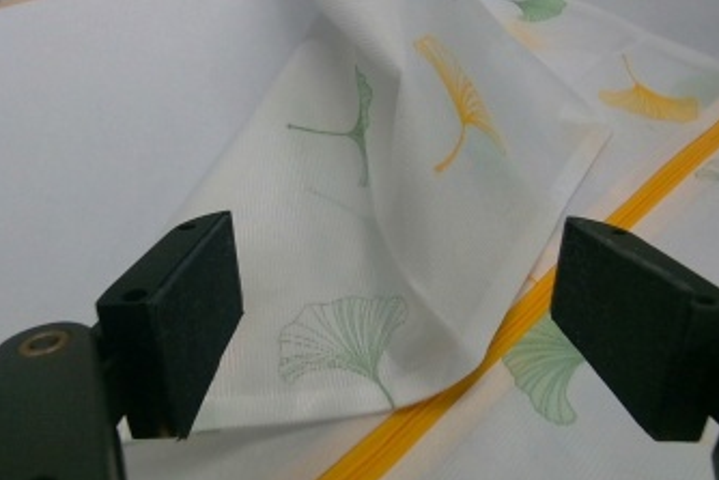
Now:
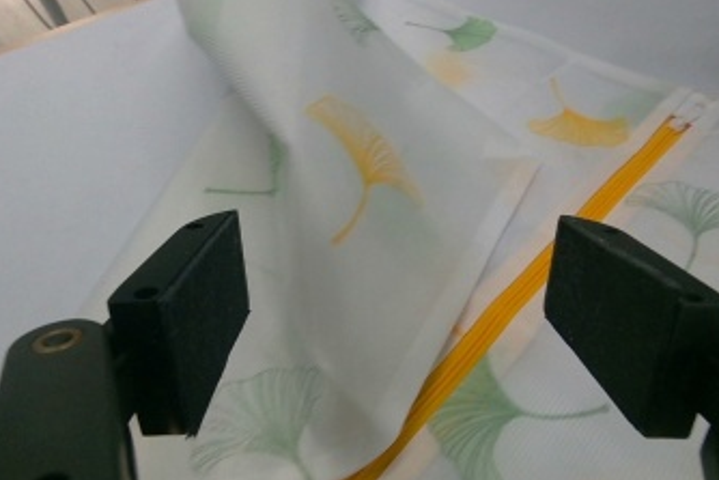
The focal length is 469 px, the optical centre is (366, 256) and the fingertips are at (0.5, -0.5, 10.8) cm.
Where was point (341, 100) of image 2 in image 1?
[440, 41]
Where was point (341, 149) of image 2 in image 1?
[442, 86]
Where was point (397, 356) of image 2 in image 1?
[481, 288]
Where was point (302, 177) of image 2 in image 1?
[410, 103]
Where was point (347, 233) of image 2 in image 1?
[448, 163]
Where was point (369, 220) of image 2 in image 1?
[465, 156]
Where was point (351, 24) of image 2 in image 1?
out of view
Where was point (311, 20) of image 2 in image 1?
out of view
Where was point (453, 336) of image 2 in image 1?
[527, 282]
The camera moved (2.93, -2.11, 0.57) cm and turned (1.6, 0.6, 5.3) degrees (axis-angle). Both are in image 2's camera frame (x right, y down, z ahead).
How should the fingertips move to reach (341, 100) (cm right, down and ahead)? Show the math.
In image 1: (440, 41)
Lens distortion: small
Corrected for the turn = (440, 41) rotated by (-1.6, -0.6, -5.3) degrees = (415, 51)
Disparity in x = 415 - 341 = 74 px
Pixels from centre = 415 - 366 = 49 px
Depth = (focal length · move right - pixels from centre · move ahead) / disparity = (469 · 2.93 - 49 · 0.57) / 74 = (1374.17 - 27.93) / 74 = 1346.24 / 74 = 18.2 cm
Right of the camera = (x - centre x) · depth / focal length = (341 - 366) · 18.2 / 469 = -1.0 cm
Down from the camera = (y - centre y) · depth / focal length = (100 - 256) · 18.2 / 469 = -6.1 cm
Offset = (right, down, depth) - fingertips = (-1.0, -6.1, 18.2) - (0.5, -0.5, 10.8) = (-1.5, -5.6, 7.4) cm
Between the fingers? no
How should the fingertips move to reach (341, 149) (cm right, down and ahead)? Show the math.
In image 1: (442, 86)
Lens distortion: small
Corrected for the turn = (442, 86) rotated by (-1.6, -0.6, -5.3) degrees = (421, 95)
Disparity in x = 421 - 341 = 80 px
Pixels from centre = 421 - 366 = 55 px
Depth = (focal length · move right - pixels from centre · move ahead) / disparity = (469 · 2.93 - 55 · 0.57) / 80 = (1374.17 - 31.35) / 80 = 1342.82 / 80 = 16.8 cm
Right of the camera = (x - centre x) · depth / focal length = (341 - 366) · 16.8 / 469 = -0.9 cm
Down from the camera = (y - centre y) · depth / focal length = (149 - 256) · 16.8 / 469 = -3.8 cm
Offset = (right, down, depth) - fingertips = (-0.9, -3.8, 16.8) - (0.5, -0.5, 10.8) = (-1.4, -3.3, 6.0) cm
Between the fingers? no
